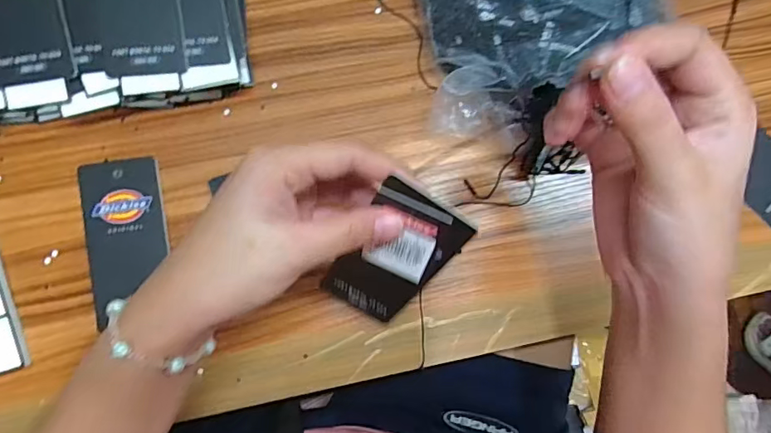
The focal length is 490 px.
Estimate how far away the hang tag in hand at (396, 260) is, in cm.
26.1
